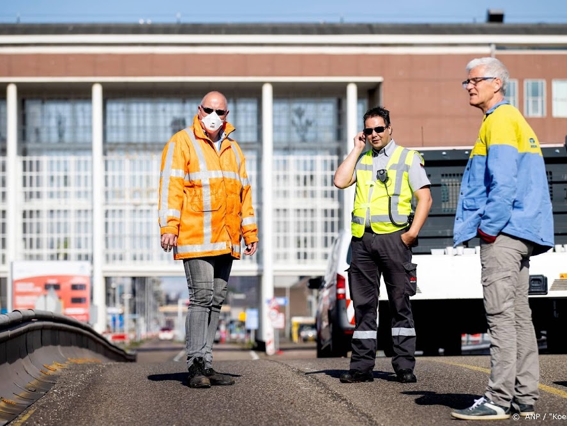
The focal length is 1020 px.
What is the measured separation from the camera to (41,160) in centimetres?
5379

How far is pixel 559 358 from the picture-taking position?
35.1 ft

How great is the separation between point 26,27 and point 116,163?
29.2 ft

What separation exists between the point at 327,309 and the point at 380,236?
6.65 metres

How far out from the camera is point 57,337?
12.8 m

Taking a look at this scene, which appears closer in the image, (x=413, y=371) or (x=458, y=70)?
(x=413, y=371)

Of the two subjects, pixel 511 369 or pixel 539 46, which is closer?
pixel 511 369

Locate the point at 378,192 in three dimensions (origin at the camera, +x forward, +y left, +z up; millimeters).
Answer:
(8064, -757, 159)

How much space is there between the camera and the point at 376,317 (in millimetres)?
8135

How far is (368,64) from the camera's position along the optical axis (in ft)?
181

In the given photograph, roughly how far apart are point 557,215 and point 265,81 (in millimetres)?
42092

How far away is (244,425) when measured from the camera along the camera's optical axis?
594 centimetres

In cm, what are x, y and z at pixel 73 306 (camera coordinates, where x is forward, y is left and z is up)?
(4780, 986, -438)

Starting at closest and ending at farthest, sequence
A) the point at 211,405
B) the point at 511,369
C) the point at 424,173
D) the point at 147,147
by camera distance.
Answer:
the point at 511,369 < the point at 211,405 < the point at 424,173 < the point at 147,147

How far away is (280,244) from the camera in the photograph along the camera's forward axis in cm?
5500

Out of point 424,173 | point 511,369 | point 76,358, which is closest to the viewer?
point 511,369

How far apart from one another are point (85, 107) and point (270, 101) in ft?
33.4

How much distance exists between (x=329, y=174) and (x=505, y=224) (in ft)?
159

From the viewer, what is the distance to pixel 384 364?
1029 cm

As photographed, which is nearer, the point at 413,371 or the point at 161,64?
the point at 413,371

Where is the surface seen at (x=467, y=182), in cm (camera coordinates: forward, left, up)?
(605, -110, 18)

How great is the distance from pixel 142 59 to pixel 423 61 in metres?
15.1

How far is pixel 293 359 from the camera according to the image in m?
13.0
